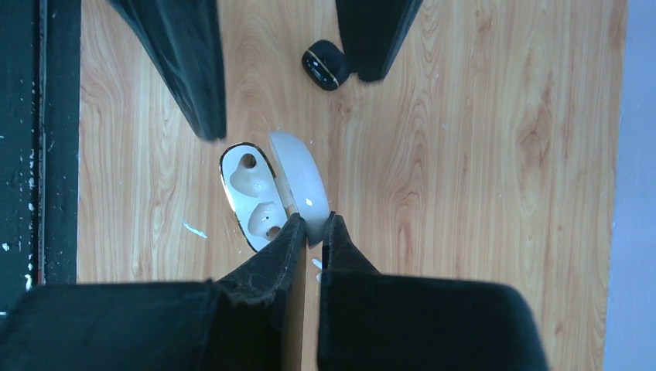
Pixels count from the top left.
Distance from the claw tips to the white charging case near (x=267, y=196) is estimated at 2.3 cm.
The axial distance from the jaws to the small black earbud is 25.2 cm.
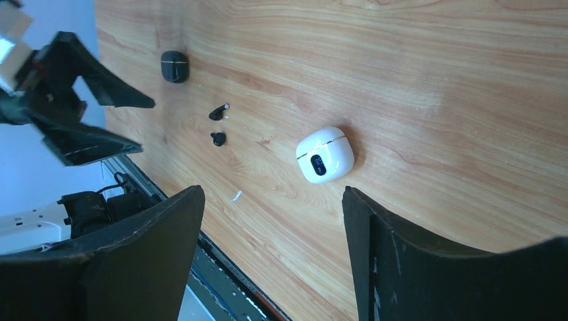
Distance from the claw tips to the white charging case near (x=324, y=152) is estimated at 10.3 cm.
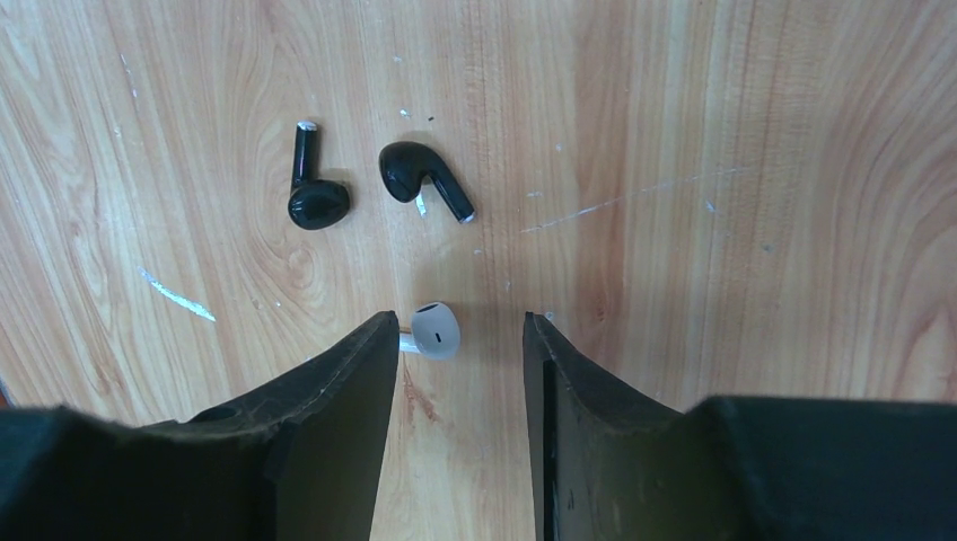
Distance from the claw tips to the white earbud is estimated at 1.7 cm.
